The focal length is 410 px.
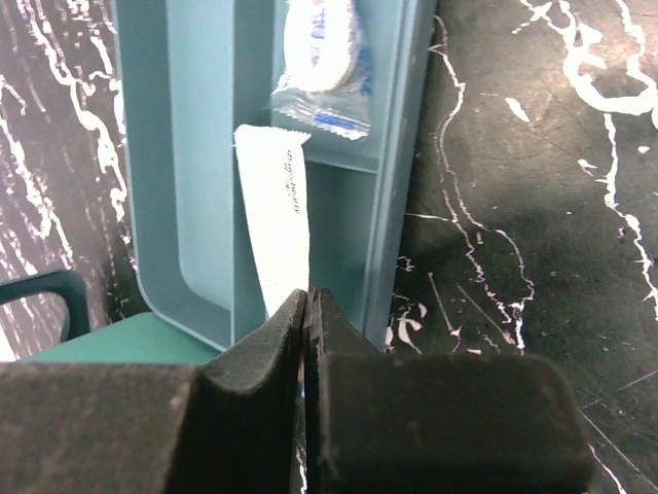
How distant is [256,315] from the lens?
8.61 inches

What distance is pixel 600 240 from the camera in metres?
0.130

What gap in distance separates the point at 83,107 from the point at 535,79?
284 mm

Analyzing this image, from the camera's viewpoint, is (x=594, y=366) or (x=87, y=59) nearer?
(x=594, y=366)

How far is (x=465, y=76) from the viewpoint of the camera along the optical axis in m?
0.140

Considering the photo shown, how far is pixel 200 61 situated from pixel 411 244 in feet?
0.464

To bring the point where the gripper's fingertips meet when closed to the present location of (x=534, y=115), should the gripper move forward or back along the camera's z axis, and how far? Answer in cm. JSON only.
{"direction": "back", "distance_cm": 1.8}

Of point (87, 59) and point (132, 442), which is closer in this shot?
point (132, 442)

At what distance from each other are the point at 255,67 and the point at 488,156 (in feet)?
0.343

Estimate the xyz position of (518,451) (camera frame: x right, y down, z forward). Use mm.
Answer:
(14, 15, 29)

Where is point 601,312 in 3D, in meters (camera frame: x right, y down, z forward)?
(0.092, 0.021, 0.135)

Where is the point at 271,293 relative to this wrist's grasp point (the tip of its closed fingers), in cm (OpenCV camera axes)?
(-1.6, 0.1, 1.9)

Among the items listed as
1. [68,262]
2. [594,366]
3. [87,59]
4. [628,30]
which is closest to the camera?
[628,30]

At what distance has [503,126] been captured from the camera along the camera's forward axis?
137 mm

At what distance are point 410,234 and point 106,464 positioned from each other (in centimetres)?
14.9

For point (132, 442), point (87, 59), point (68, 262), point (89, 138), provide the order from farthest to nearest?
point (68, 262), point (89, 138), point (87, 59), point (132, 442)

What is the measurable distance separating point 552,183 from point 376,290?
2.80 inches

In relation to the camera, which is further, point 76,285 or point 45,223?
point 45,223

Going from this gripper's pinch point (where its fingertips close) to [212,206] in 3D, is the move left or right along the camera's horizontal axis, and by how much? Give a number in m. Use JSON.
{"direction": "left", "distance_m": 0.058}

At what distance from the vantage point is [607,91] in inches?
4.70

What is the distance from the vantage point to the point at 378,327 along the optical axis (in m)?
0.171

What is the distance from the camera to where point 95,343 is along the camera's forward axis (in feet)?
0.798

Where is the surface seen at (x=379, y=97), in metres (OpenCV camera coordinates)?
(0.019, -0.059, 0.155)

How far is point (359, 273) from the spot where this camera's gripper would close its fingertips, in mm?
39

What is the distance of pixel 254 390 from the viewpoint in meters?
0.051

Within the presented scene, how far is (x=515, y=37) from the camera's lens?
12.9 cm

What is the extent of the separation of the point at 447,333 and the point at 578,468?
14.5cm
